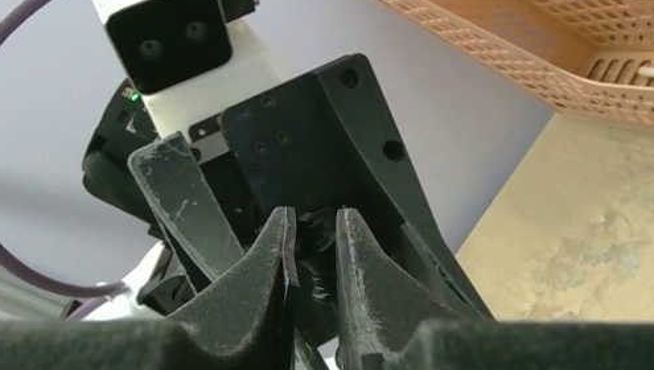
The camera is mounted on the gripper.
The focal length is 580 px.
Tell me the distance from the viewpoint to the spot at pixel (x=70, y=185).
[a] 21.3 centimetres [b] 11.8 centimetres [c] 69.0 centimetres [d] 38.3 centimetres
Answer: c
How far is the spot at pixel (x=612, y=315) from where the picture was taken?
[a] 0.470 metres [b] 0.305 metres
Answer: a
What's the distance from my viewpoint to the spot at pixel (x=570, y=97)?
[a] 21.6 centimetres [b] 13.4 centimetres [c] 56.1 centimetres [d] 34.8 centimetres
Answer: c
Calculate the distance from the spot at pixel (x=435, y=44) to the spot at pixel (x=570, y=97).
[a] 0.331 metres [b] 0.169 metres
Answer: b
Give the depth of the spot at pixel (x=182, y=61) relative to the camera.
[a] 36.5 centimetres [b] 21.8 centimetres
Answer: b
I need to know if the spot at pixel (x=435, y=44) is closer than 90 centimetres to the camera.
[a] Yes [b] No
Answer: a
